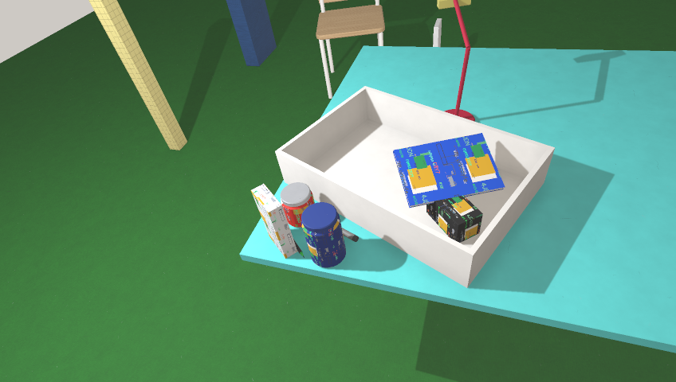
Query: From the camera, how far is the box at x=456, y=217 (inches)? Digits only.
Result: 35.8
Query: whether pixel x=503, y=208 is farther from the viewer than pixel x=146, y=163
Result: No
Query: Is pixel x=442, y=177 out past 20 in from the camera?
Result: Yes
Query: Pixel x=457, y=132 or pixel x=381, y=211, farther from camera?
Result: pixel x=457, y=132
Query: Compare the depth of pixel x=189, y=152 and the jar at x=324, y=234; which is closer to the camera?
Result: jar at x=324, y=234
